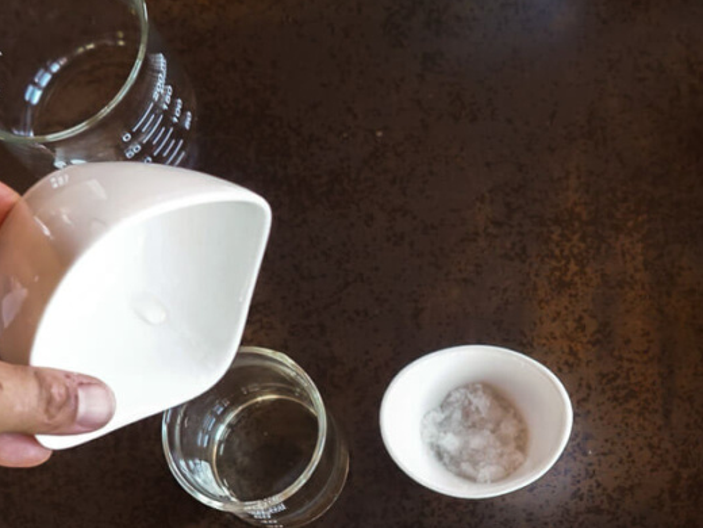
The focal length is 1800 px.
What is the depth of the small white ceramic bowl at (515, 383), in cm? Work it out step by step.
Opposite edges: (378, 422), (572, 422)
Actual size ≈ 7.3 cm
Size in the image = 572 - 378 = 194 px
Distance = focal length * actual size / size in the image = 1800 * 7.3 / 194 = 67.7 cm
